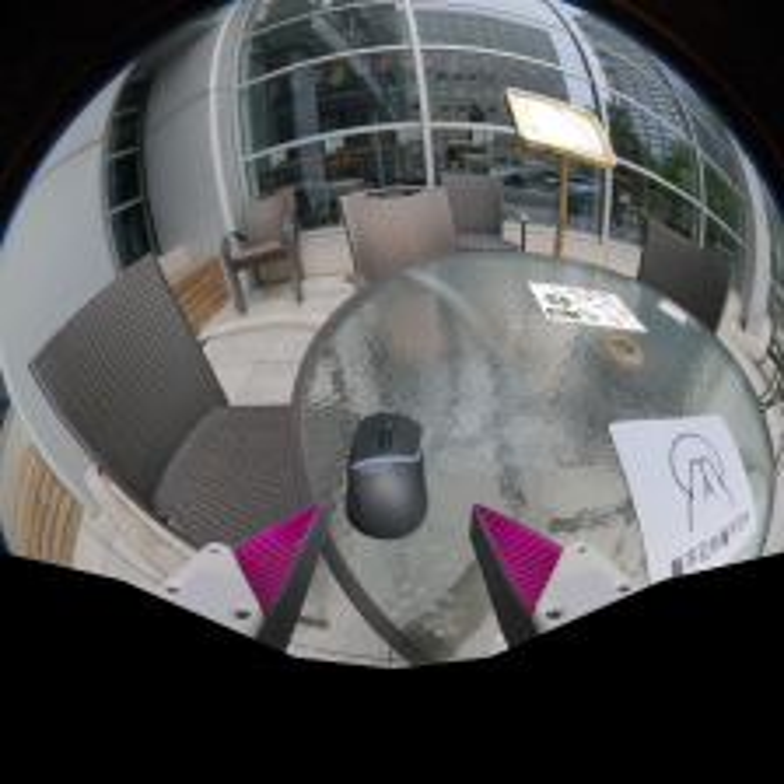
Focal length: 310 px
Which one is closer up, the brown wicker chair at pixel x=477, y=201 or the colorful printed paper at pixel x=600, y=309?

The colorful printed paper

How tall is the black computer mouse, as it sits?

~41 millimetres

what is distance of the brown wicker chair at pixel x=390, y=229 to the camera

~1155 millimetres

